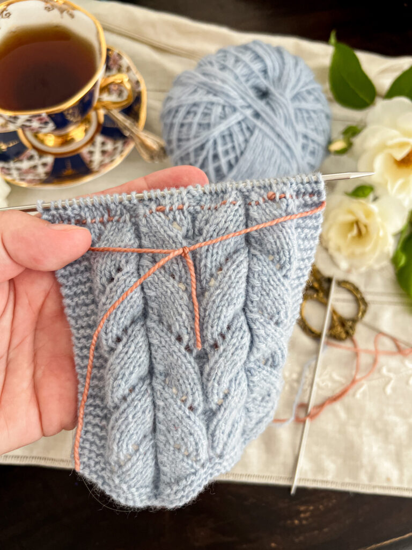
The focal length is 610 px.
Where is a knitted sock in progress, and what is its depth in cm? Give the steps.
Location: (154, 328)
Opposite edges: (124, 504), (231, 182)
Size in pixels = √((231 - 124)² + (504 - 182)²) = 339 px
Actual size ≈ 16.9 cm
Distance = focal length · actual size / size in pixels = 610 · 16.9 / 339 = 30.4 cm
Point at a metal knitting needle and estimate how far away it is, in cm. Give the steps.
Location: (312, 389)
Opposite edges: (292, 493), (333, 276)
Size in pixels = √((333 - 292)² + (493 - 276)²) = 221 px
Actual size ≈ 13.3 cm
Distance = focal length · actual size / size in pixels = 610 · 13.3 / 221 = 36.7 cm
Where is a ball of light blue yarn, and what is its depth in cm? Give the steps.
Location: (247, 115)
Opposite edges: (161, 116), (329, 113)
Size in pixels = √((329 - 161)² + (116 - 113)²) = 168 px
Actual size ≈ 10.0 cm
Distance = focal length · actual size / size in pixels = 610 · 10.0 / 168 = 36.3 cm
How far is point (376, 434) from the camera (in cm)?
37.1
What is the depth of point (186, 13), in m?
0.442
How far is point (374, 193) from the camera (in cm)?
37.6
